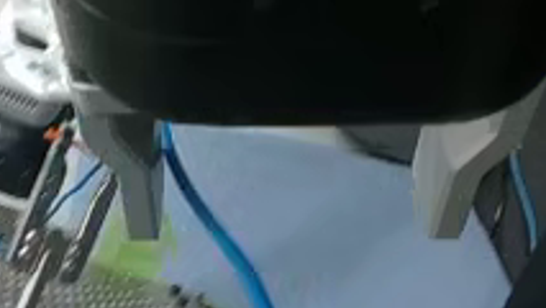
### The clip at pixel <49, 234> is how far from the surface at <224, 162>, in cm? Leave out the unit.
86.7

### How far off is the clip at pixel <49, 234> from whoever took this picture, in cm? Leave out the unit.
32.4

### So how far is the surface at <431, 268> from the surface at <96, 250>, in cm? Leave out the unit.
56.6

